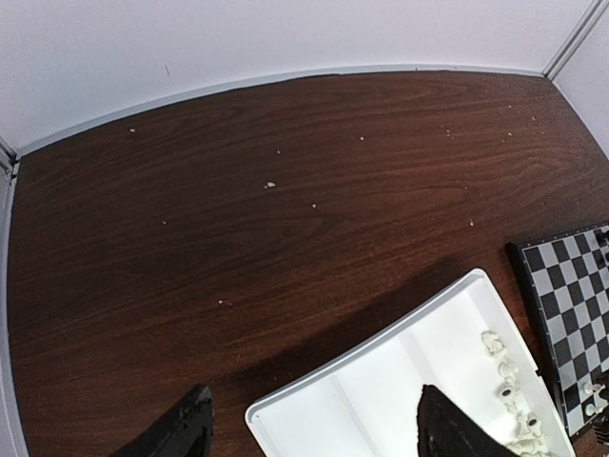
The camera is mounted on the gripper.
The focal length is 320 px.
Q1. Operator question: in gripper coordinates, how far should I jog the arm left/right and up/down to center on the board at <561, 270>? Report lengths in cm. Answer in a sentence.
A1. To center the board at <561, 270> on the tool axis, the gripper moves 33cm to the right and 9cm down.

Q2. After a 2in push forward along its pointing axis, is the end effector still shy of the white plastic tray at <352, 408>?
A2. yes

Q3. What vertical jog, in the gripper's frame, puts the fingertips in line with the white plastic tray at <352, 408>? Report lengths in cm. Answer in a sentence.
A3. The up/down offset of the white plastic tray at <352, 408> from the tool axis, in the end effector's frame, is 17cm down.

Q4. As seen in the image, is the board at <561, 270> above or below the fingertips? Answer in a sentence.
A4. In the image, the board at <561, 270> is above the fingertips.

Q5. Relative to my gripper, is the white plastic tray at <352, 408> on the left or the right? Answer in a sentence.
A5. The white plastic tray at <352, 408> is positioned to the gripper's right.

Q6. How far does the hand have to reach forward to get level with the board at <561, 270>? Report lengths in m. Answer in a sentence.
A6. The approach-axis offset between the TCP and the board at <561, 270> is 0.23m.

